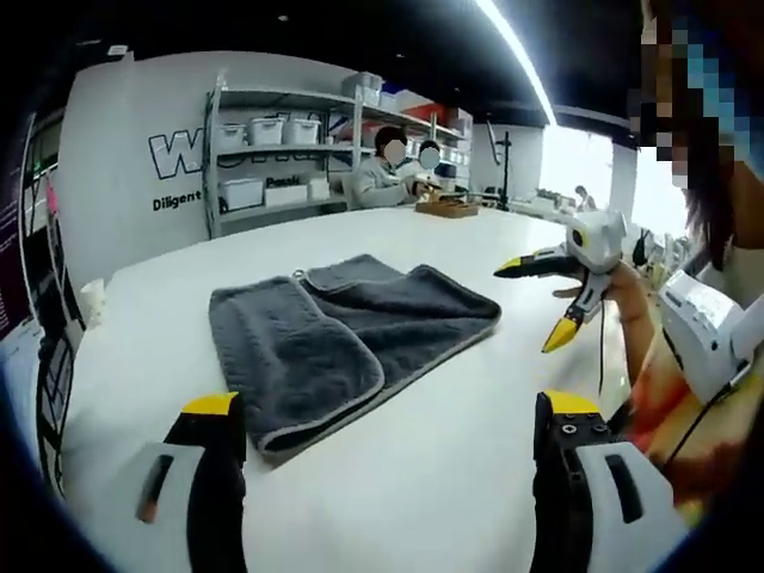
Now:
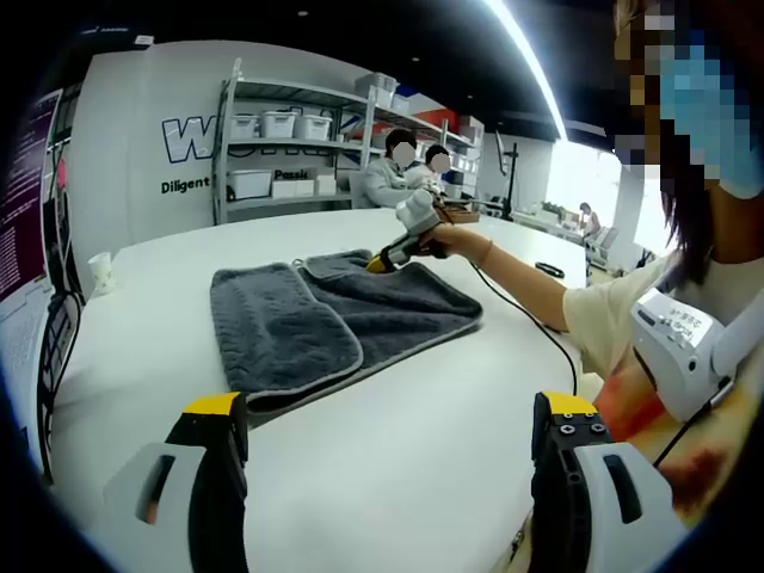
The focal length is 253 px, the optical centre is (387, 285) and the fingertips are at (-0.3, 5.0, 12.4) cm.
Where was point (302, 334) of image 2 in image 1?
[314, 356]
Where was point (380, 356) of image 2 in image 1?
[401, 372]
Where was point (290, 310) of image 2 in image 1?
[298, 330]
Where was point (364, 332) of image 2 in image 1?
[381, 347]
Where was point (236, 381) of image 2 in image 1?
[250, 420]
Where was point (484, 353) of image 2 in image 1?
[506, 357]
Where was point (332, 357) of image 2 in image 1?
[350, 380]
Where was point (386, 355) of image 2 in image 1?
[407, 370]
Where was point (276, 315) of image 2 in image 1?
[283, 337]
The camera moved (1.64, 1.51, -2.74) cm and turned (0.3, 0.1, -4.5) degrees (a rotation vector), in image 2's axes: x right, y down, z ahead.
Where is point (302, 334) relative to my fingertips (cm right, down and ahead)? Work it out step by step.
Match in image 1: (314, 356)
Lens distortion: too large to triangulate
Estimated depth: about 30.2 cm
Right of the camera: about -10.6 cm
Down from the camera: about 6.1 cm
From the fingertips = (right, down, depth) - fingertips = (-10.6, 6.1, 30.2) - (-0.3, 5.0, 12.4) = (-10.3, 1.1, 17.8) cm
Between the fingers? no
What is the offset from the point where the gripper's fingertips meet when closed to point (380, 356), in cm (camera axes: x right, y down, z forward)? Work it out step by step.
Match in image 1: (401, 372)
Lens distortion: too large to triangulate
Estimated depth: about 29.8 cm
Right of the camera: about -0.8 cm
Down from the camera: about 8.6 cm
From the fingertips = (right, down, depth) - fingertips = (-0.8, 8.6, 29.8) - (-0.3, 5.0, 12.4) = (-0.5, 3.6, 17.4) cm
Between the fingers? no
